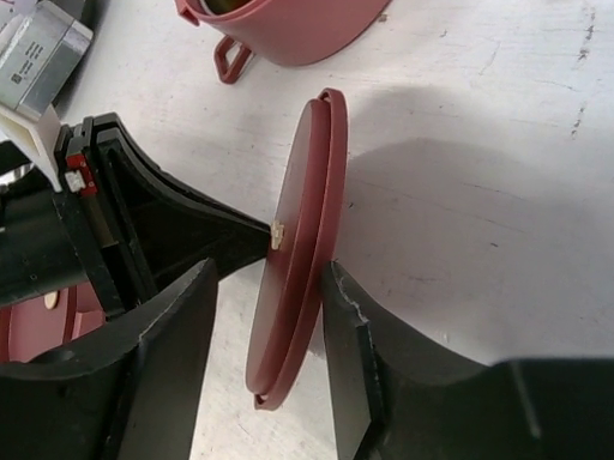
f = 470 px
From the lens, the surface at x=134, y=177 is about 23cm away.
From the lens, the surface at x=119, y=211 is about 23cm away.
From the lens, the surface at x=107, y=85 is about 50cm away.
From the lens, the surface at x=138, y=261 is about 24cm away.
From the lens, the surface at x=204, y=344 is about 13cm away.
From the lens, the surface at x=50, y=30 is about 18cm away.
